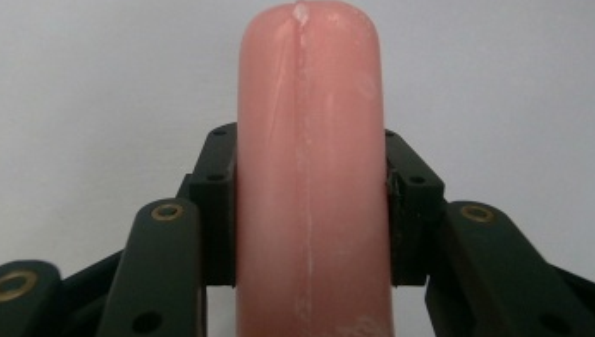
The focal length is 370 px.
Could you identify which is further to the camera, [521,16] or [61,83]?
[521,16]

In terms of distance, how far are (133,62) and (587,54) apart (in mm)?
228

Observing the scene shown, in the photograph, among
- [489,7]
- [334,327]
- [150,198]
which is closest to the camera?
[334,327]

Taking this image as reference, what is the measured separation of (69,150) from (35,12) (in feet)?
0.242

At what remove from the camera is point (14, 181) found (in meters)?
0.151

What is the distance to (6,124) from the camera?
0.157m

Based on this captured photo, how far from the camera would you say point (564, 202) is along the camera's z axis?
17.6 cm

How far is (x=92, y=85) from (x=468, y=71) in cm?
18.0

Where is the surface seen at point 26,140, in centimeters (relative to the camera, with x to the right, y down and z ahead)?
(-11.9, -1.2, 15.6)

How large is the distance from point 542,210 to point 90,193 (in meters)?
0.199

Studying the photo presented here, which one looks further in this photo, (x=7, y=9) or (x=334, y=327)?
(x=7, y=9)

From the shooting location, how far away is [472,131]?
18.0 cm

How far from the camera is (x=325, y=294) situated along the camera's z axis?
0.065 m

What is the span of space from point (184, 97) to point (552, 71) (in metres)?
0.183

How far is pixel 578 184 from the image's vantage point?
17.9 centimetres

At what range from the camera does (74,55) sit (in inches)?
6.59

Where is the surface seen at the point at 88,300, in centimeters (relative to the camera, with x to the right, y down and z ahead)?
(-3.7, 2.3, 6.4)

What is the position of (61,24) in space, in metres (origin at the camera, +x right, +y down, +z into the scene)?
(-0.113, -0.069, 0.171)

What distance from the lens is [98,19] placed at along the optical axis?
173 mm

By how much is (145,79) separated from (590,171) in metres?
0.212

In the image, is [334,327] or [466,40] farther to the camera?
[466,40]

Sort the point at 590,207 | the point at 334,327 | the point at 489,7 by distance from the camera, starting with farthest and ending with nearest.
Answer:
the point at 489,7
the point at 590,207
the point at 334,327

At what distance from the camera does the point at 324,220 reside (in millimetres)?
67
